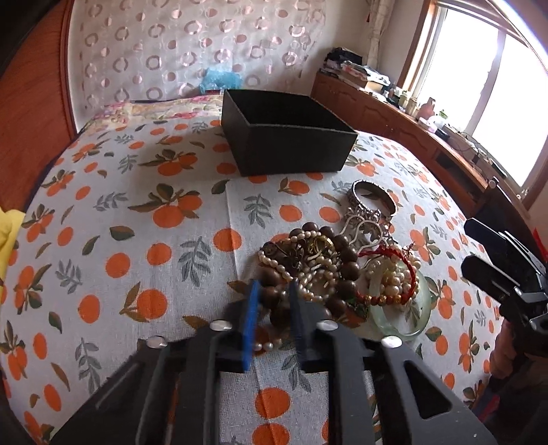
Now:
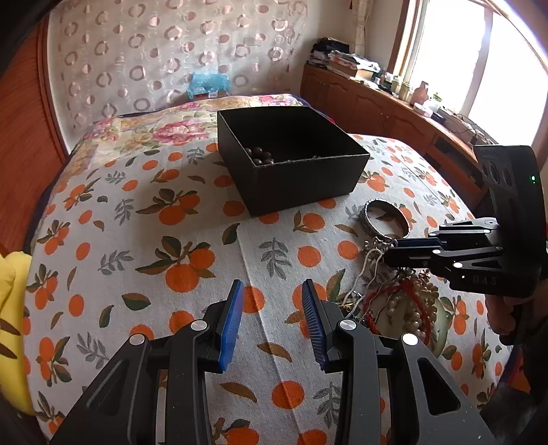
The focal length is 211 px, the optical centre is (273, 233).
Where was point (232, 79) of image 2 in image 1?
[244, 78]
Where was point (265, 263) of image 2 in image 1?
[247, 213]
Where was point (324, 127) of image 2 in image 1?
[319, 113]
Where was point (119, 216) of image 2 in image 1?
[122, 167]
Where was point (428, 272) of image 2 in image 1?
[411, 249]
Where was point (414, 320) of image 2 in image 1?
[394, 285]
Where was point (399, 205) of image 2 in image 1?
[387, 190]
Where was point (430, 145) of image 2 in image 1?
[431, 159]
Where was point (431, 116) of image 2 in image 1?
[435, 132]
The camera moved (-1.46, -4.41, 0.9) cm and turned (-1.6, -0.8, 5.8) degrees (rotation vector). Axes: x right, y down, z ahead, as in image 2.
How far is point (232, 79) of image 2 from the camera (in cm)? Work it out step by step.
Same point in image 1: (244, 78)
Lens distortion: too large to triangulate
Estimated depth ≈ 154.9 cm
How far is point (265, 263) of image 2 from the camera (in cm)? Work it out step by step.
Same point in image 1: (247, 213)
Lens distortion: small
Corrected for the turn = (247, 213) rotated by (1.6, 0.8, -5.8) degrees = (248, 210)
Shift in y = 210 - 263 = -53 px
Pixels from centre = 210 - 233 = -23 px
Depth = (focal length · move down - pixels from centre · move ahead) / shift = (211 · (-4.41) - (-23) · 0.9) / (-53) = (-930.51 - (-20.7)) / (-53) = -909.81 / (-53) = 17.2 cm
